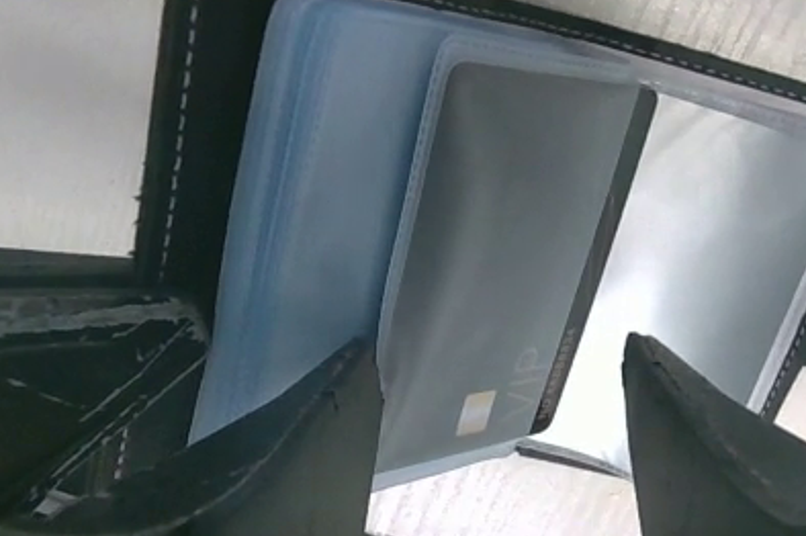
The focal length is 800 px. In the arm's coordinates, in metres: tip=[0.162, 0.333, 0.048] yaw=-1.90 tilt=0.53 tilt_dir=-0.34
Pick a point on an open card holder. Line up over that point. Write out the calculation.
Open card holder: at (205, 43)
Where the gripper would land: (502, 320)
Offset right in the image ≈ -0.038 m
Offset up in the image ≈ 0.059 m
Image right, in the arm's axes = (cos(yaw), sin(yaw)) = (cos(-1.90), sin(-1.90)) = (-0.323, -0.946)
Image up, in the arm's axes = (-sin(yaw), cos(yaw)) = (0.946, -0.323)
Move = offset right * image right + offset up * image up = -0.038 * (-0.323, -0.946) + 0.059 * (0.946, -0.323) = (0.068, 0.017) m
Goal = tip + move = (0.162, 0.333) + (0.068, 0.017) = (0.230, 0.350) m
Distance to move = sqrt(0.068^2 + 0.017^2) = 0.070 m
Lined up already (within 0.02 m)? 0.070 >= 0.02, so no
